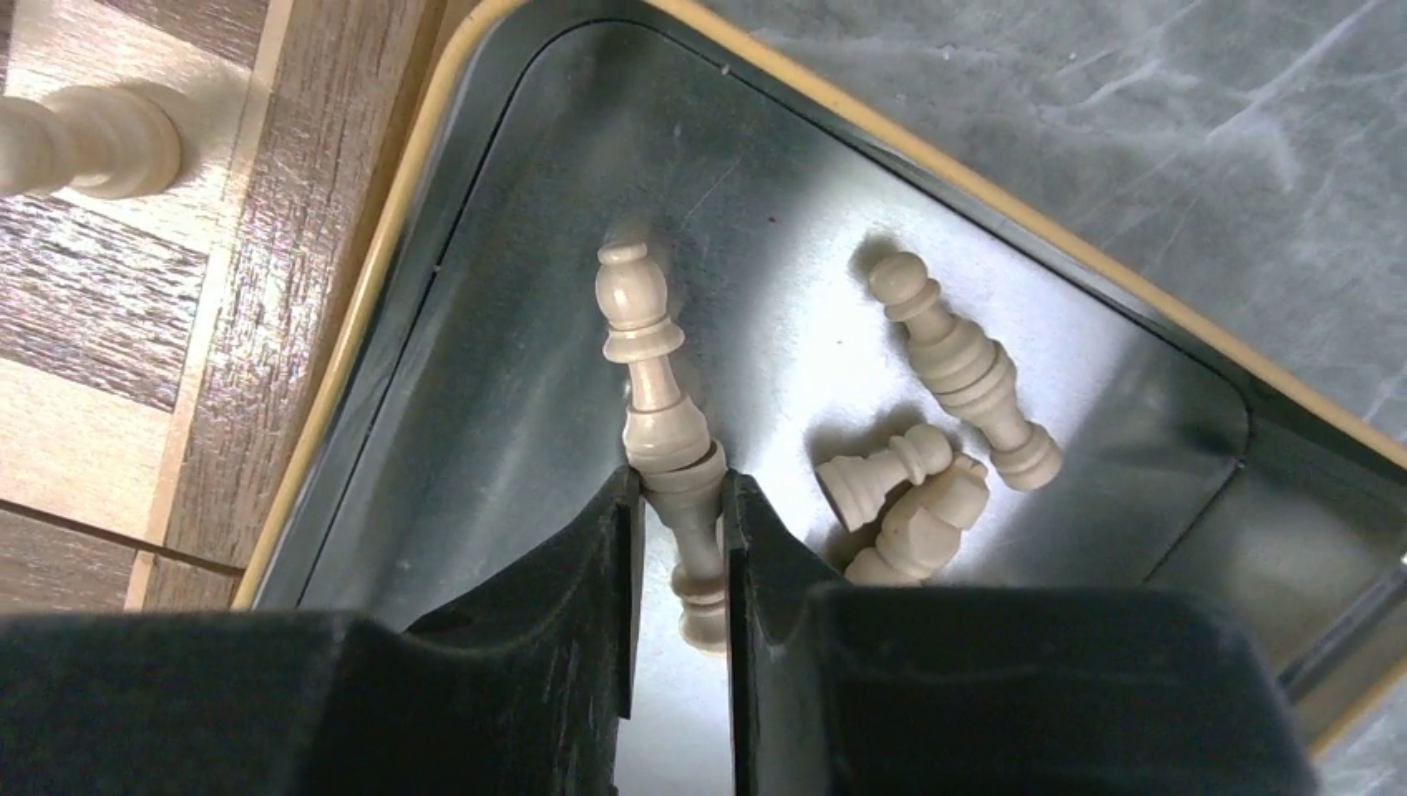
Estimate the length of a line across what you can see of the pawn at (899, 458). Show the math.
Real span ~ 2.8 cm
Opposite edges: (831, 501), (943, 432)
Span in pixels = sqrt((943 - 831)**2 + (501 - 432)**2) = 132 px
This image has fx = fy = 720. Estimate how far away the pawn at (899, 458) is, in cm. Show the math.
Depth = focal length * real span / span in pixels = 720 * 2.8 / 132 = 15.3 cm
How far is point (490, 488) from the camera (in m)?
0.158
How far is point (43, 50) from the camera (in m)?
0.103
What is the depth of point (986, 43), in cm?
13.6
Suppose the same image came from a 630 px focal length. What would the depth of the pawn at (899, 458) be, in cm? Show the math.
Depth = focal length * real span / span in pixels = 630 * 2.8 / 132 = 13.4 cm
